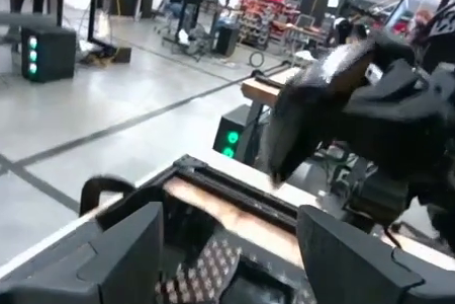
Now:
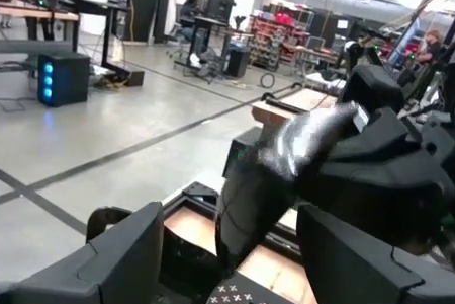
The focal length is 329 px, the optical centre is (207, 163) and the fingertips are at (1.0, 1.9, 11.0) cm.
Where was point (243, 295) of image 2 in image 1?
[234, 249]
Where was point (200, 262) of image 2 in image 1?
[193, 223]
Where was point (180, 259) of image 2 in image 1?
[173, 221]
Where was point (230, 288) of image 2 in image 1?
[222, 243]
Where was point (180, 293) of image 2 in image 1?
[175, 247]
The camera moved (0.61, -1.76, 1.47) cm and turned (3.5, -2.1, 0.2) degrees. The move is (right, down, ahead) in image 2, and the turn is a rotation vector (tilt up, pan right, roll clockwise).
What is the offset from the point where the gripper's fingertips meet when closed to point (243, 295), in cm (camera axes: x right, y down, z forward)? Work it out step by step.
In image 1: (234, 249)
Lens distortion: small
With the camera's turn undone = (234, 249) rotated by (-3.5, 2.1, -0.2) degrees = (247, 271)
Parallax in y = 271 - 295 = -24 px
Pixels from centre = 271 - 163 = 108 px
Depth = (focal length * move down - pixels from centre * move ahead) / parallax = (329 * (-1.76) - 108 * 1.47) / (-24) = (-579.04 - 158.76) / (-24) = -737.8 / (-24) = 30.7 cm
Right of the camera = (x - centre x) * depth / focal length = (243 - 207) * 30.7 / 329 = 3.4 cm
Down from the camera = (y - centre y) * depth / focal length = (295 - 163) * 30.7 / 329 = 12.3 cm
Offset = (right, down, depth) - fingertips = (3.4, 12.3, 30.7) - (1.0, 1.9, 11.0) = (2.4, 10.4, 19.7) cm
Between the fingers? no
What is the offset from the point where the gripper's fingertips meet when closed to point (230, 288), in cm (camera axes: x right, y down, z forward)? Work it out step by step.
In image 1: (222, 243)
Lens distortion: small
With the camera's turn undone = (222, 243) rotated by (-3.5, 2.1, -0.2) degrees = (235, 265)
Parallax in y = 265 - 288 = -23 px
Pixels from centre = 265 - 163 = 102 px
Depth = (focal length * move down - pixels from centre * move ahead) / parallax = (329 * (-1.76) - 102 * 1.47) / (-23) = (-579.04 - 149.94) / (-23) = -728.98 / (-23) = 31.7 cm
Right of the camera = (x - centre x) * depth / focal length = (230 - 207) * 31.7 / 329 = 2.2 cm
Down from the camera = (y - centre y) * depth / focal length = (288 - 163) * 31.7 / 329 = 12.0 cm
Offset = (right, down, depth) - fingertips = (2.2, 12.0, 31.7) - (1.0, 1.9, 11.0) = (1.2, 10.1, 20.7) cm
Between the fingers? no
